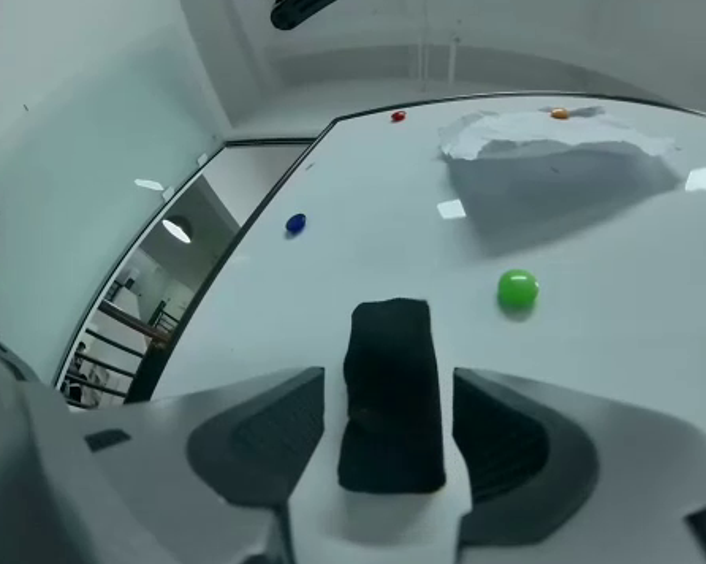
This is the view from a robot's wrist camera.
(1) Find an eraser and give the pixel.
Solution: 391,393
